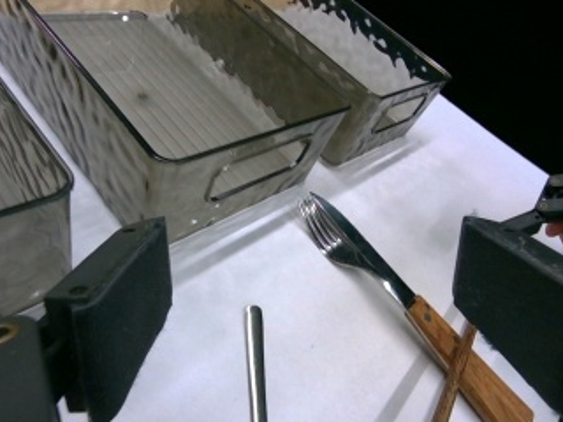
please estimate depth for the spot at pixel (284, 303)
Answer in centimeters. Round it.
23 cm.
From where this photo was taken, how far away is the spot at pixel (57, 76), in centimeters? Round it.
21 cm.
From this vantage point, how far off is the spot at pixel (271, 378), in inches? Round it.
8 in.
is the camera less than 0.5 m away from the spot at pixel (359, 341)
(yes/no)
Yes.
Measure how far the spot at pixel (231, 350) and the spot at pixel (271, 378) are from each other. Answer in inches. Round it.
1 in.
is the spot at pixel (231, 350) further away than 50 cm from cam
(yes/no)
No.
